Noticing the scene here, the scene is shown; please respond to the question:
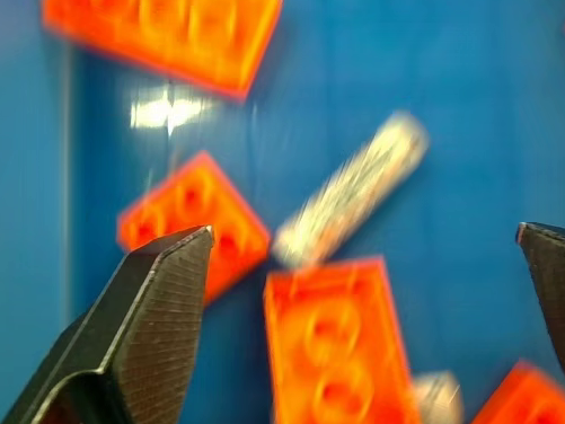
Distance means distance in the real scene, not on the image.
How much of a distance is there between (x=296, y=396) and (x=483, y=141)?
92 millimetres

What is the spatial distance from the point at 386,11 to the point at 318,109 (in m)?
0.041

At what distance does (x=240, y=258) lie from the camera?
119 millimetres

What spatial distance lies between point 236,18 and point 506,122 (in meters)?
0.087

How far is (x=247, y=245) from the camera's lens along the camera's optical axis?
0.391 feet

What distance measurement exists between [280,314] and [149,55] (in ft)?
0.261

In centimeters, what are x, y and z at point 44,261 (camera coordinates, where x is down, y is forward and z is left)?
(1.2, 11.5, 6.1)

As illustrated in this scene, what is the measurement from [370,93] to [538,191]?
5.9 cm

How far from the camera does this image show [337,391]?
103 mm

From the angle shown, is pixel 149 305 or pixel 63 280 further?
pixel 63 280

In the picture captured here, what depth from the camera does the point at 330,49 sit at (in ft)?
0.448

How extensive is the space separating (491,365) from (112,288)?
0.102 meters

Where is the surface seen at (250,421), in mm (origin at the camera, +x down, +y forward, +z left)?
(56, 119, 8)

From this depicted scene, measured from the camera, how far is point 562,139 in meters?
0.133

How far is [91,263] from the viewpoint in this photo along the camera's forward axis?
122 mm

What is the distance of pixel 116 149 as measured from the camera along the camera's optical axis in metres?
0.129

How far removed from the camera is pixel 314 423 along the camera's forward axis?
0.101 meters

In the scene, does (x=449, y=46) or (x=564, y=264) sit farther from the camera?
(x=449, y=46)

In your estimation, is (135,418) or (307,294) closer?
(135,418)

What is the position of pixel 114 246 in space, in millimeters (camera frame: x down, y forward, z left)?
(9, 124, 46)

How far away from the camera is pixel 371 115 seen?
13.4cm
